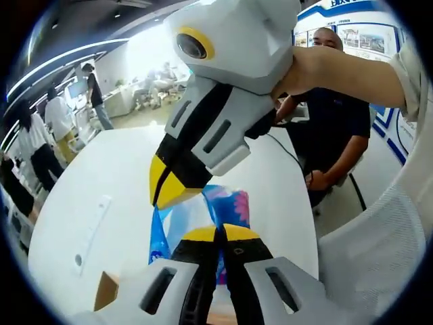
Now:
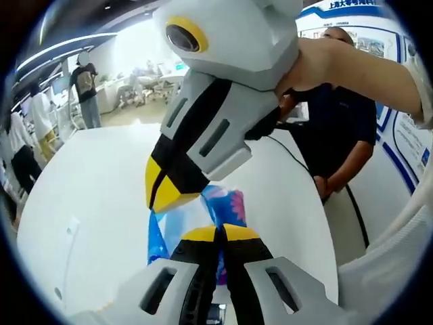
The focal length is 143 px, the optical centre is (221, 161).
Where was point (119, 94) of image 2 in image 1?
[135, 97]
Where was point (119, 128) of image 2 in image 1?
[143, 129]
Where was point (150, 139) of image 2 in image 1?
hidden
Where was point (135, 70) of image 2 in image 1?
[150, 74]
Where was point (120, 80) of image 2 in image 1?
[135, 84]
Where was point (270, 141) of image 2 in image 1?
[269, 139]
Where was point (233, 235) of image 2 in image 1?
on the gripper
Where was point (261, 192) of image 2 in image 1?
[255, 175]
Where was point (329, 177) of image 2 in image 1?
[327, 172]
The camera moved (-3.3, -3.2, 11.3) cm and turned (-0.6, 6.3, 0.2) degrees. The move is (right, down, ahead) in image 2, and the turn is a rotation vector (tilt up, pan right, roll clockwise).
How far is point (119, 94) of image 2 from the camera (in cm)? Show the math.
In image 1: (135, 97)
Lens distortion: too large to triangulate
Depth by eye ≈ 273.5 cm
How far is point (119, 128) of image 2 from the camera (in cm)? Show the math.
In image 1: (143, 129)
Lens distortion: too large to triangulate
Depth by eye ≈ 49.6 cm
